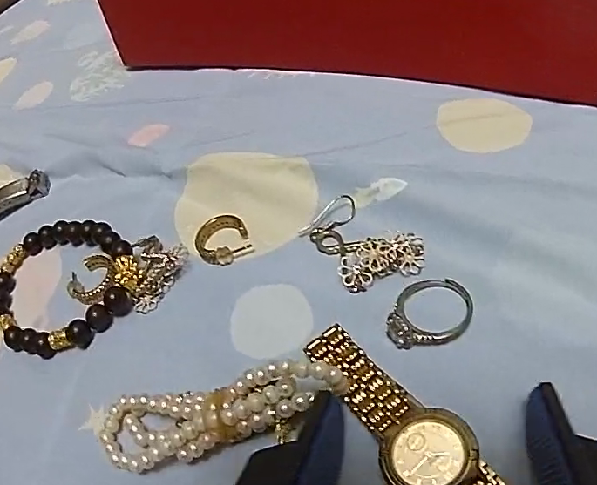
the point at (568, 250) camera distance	5.5 in
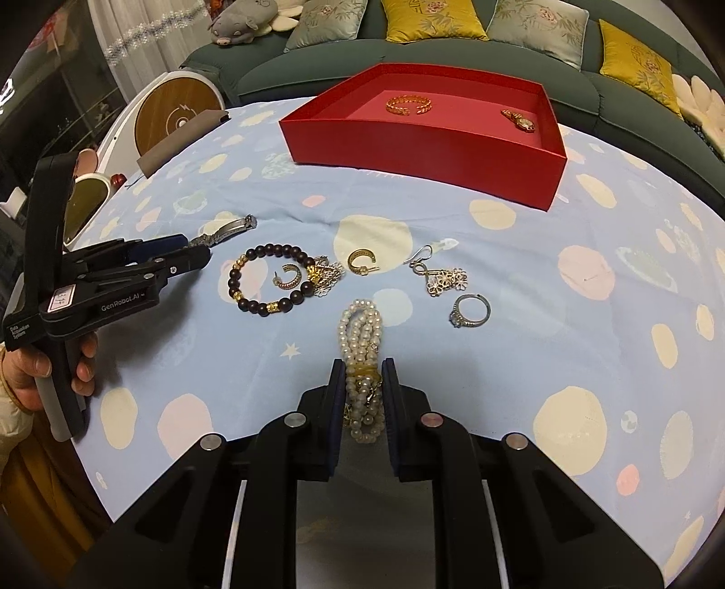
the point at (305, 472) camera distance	2.5 in
